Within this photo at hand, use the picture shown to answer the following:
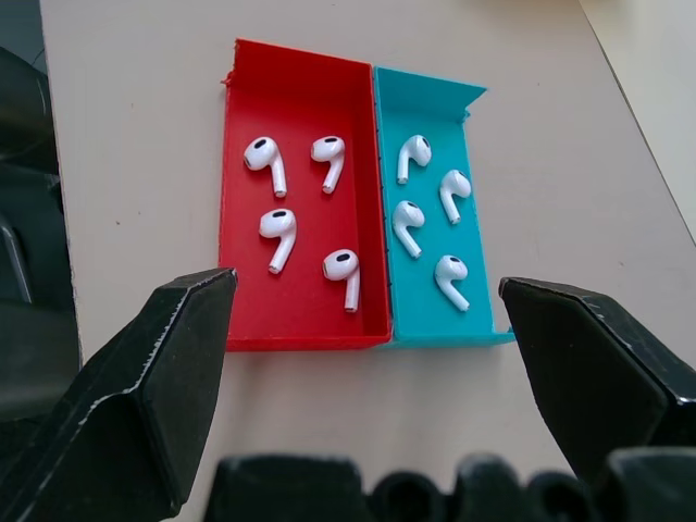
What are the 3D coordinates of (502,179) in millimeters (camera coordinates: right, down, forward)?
(104, -52, 276)

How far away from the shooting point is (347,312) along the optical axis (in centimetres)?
21.3

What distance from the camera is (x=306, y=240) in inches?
8.63

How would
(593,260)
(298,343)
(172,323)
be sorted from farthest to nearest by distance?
(593,260) > (298,343) > (172,323)

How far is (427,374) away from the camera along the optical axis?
0.710ft

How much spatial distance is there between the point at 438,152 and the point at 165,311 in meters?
0.226

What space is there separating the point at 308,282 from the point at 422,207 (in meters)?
0.083

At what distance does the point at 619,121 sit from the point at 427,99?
0.186 m

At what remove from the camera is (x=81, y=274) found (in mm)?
187

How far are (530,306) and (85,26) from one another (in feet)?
0.857

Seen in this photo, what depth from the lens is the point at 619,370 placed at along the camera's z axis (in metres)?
0.065

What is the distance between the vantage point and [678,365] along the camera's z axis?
6.2 centimetres

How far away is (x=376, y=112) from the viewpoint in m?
0.226

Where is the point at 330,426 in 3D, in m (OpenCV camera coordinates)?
(-0.005, 0.076, 0.195)

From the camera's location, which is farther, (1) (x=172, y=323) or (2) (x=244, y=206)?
(2) (x=244, y=206)

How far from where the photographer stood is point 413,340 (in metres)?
0.193

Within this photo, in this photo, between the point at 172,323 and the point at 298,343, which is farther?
the point at 298,343
